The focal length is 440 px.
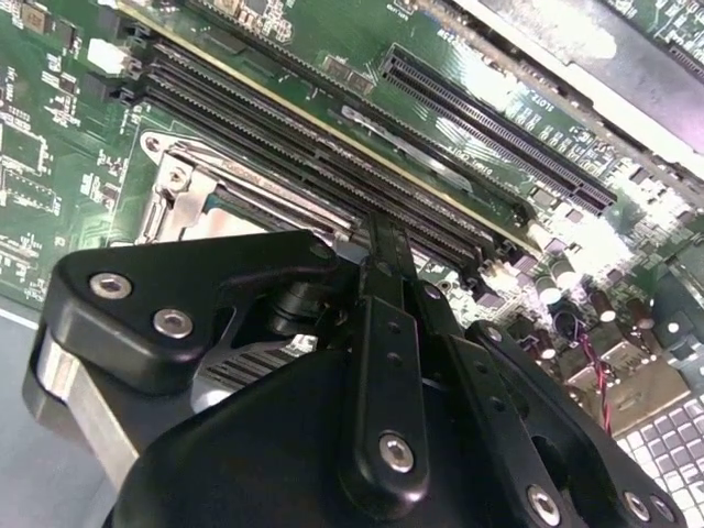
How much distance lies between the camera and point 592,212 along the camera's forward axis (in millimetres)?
149

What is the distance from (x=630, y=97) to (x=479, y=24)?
28 mm

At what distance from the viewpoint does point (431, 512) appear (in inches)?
2.53

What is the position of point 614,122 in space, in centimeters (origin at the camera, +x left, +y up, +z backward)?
(-4.5, 2.4, -7.4)

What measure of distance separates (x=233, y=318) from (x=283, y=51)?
90 mm

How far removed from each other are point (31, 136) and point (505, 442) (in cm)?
19.0

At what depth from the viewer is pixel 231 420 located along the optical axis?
2.52 inches

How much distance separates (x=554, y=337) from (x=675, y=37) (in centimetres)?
12.2

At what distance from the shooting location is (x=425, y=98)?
0.435 ft

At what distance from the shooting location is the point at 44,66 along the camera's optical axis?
14.8cm

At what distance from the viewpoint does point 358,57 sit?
5.40 inches

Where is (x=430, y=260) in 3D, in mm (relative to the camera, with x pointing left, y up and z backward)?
(-33, 1, -180)

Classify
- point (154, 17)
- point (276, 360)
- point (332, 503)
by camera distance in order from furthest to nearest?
1. point (276, 360)
2. point (154, 17)
3. point (332, 503)

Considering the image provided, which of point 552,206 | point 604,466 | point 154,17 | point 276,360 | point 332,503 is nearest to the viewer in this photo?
point 332,503

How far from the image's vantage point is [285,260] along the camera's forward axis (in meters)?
0.102

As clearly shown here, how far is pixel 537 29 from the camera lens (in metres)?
0.067

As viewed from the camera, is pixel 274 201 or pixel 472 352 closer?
pixel 472 352

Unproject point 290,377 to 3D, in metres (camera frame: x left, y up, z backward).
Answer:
(0.011, -0.021, -0.077)

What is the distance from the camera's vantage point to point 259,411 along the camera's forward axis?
68 millimetres

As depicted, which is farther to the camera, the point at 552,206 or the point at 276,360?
the point at 276,360

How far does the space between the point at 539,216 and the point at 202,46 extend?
129mm

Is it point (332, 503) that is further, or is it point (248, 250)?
point (248, 250)

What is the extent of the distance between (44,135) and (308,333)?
5.30 inches
